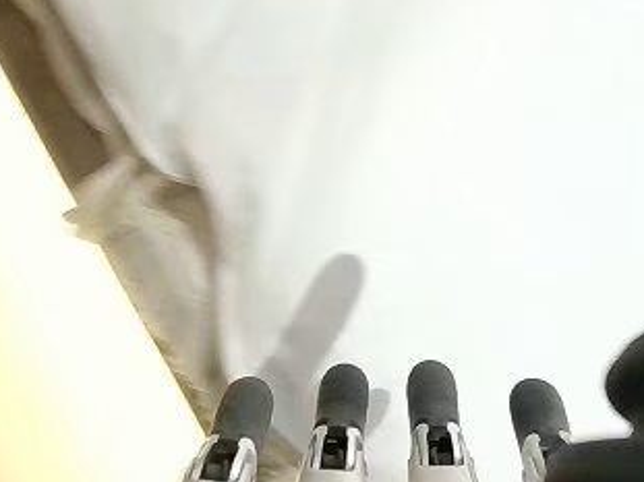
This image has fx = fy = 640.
From this vantage point, how far off is pixel (446, 98)? Answer in centimetres. 28.4
Estimate the camera's range to pixel (539, 176). Answer in centimetres. 27.3
depth from camera for pixel (572, 274)
Answer in centimetres. 26.7
Give the depth of pixel (394, 100) relative to the camera. Answer in centimetres. 28.8
